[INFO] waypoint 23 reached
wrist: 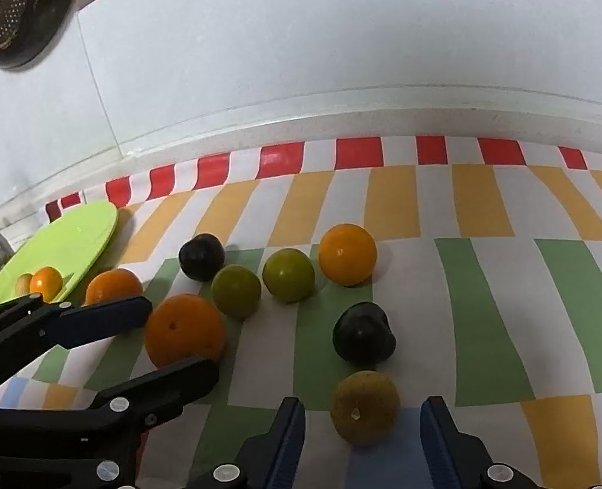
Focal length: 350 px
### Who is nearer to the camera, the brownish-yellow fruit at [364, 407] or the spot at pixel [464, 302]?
Closer: the brownish-yellow fruit at [364, 407]

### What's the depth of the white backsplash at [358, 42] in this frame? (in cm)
Estimated at 29 cm.

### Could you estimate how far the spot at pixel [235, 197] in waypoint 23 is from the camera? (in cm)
Maybe 31 cm.

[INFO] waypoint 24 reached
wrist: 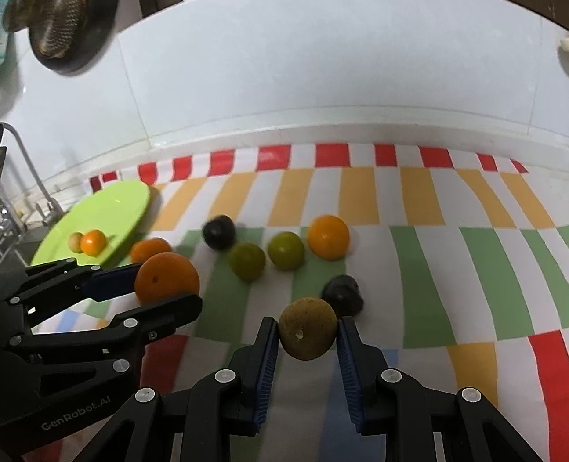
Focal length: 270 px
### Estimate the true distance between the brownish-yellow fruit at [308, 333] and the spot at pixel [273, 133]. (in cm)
Looks like 29 cm.

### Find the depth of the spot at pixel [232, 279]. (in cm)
Estimated at 21 cm.

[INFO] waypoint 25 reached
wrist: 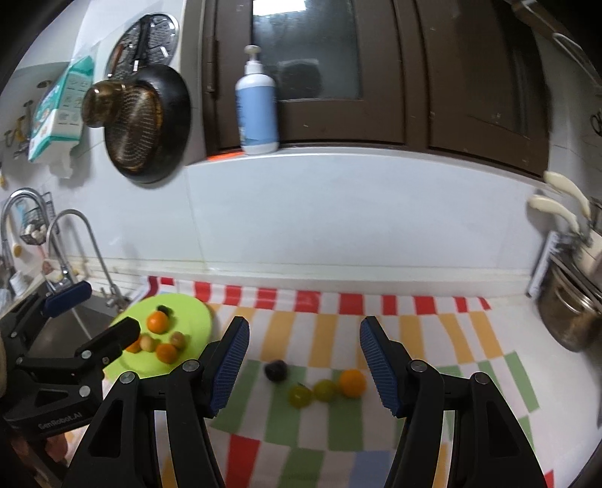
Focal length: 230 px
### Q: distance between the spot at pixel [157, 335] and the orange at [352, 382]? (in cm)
Just about 31 cm.

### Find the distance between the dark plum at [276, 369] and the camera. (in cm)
It's 26 cm away.

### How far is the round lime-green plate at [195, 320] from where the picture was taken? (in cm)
I'd say 35 cm.

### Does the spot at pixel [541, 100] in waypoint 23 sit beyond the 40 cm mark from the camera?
No.

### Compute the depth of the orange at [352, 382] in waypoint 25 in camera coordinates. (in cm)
I'd say 23 cm.

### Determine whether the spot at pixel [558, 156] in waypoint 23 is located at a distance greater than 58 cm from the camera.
No.

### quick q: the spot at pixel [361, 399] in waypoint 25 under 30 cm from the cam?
Yes.

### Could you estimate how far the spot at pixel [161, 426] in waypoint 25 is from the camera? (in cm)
Looks like 19 cm.

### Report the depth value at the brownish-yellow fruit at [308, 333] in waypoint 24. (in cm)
10 cm or so.

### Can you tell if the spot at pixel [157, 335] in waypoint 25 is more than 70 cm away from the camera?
No.

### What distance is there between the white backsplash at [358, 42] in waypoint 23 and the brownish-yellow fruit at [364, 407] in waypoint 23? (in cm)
Straight line: 30 cm.

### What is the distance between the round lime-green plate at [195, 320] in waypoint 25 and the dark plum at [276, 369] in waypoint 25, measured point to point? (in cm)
Around 17 cm, point to point.

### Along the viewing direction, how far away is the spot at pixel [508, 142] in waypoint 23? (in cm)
About 29 cm.

